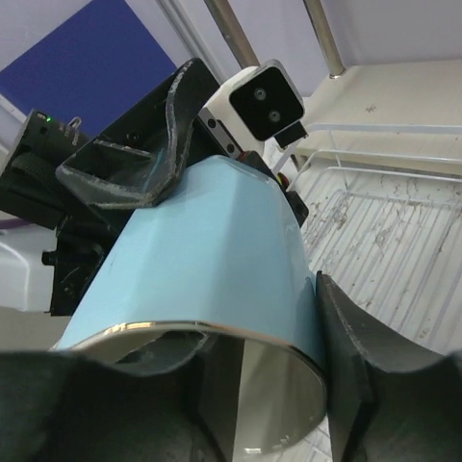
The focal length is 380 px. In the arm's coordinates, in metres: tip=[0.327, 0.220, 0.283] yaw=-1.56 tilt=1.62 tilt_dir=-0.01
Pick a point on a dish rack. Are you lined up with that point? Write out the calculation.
Dish rack: pixel (451, 257)
Where the gripper would land if lowered straight down: (407, 447)
Offset right in the image ≈ 0.090 m
Offset up in the image ≈ 0.178 m
Image right, in the arm's axes = (cos(yaw), sin(yaw)) = (cos(-1.56), sin(-1.56)) = (0.011, -1.000)
Image up, in the arm's axes = (-sin(yaw), cos(yaw)) = (1.000, 0.011)
Move = offset right × image right + offset up × image up = 0.090 × (0.011, -1.000) + 0.178 × (1.000, 0.011) = (0.179, -0.088) m
Goal = tip + move = (0.327, 0.220) + (0.179, -0.088) = (0.506, 0.132) m
Length of the move = √(0.179² + (-0.088)²) = 0.199 m
Lined up (within 0.02 m)? 0.199 ≥ 0.02, so no
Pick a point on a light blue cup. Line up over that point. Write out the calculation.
Light blue cup: pixel (212, 260)
Where the gripper would land if lowered straight down: (407, 447)
Offset right in the image ≈ -0.002 m
Offset up in the image ≈ -0.018 m, after correcting for the viewing angle (in raw pixels, the point is above the landing spot)
Image right, in the arm's axes = (cos(yaw), sin(yaw)) = (cos(-1.56), sin(-1.56)) = (0.011, -1.000)
Image up, in the arm's axes = (-sin(yaw), cos(yaw)) = (1.000, 0.011)
Move = offset right × image right + offset up × image up = -0.002 × (0.011, -1.000) + (-0.018) × (1.000, 0.011) = (-0.018, 0.002) m
Goal = tip + move = (0.327, 0.220) + (-0.018, 0.002) = (0.309, 0.222) m
Length of the move = √((-0.018)² + 0.002²) = 0.018 m
Lined up before moving (within 0.02 m)? 0.018 < 0.02, so yes
